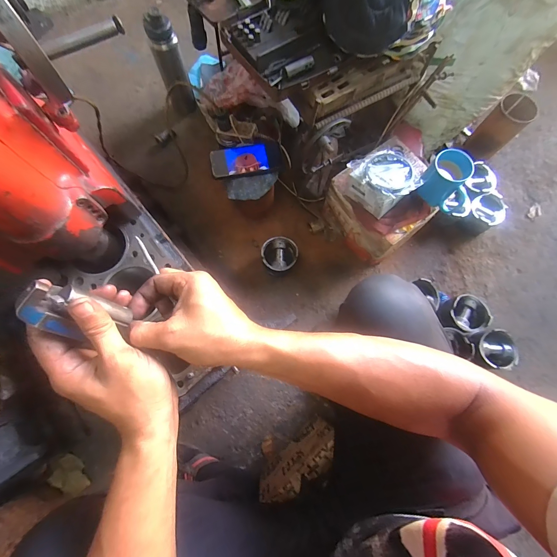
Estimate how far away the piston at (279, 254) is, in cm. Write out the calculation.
Edges: (261, 254), (298, 254)
Physical size: about 10.4 cm
Size in the image = 298 - 261 = 37 px
Focal length: about 280 px
Distance from the camera = focal length * physical size / size in the image = 280 * 10.4 / 37 = 78.7 cm
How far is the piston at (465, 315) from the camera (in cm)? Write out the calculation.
Edges: (436, 312), (490, 312)
Physical size: about 14.2 cm
Size in the image = 490 - 436 = 54 px
Distance from the camera = focal length * physical size / size in the image = 280 * 14.2 / 54 = 73.6 cm
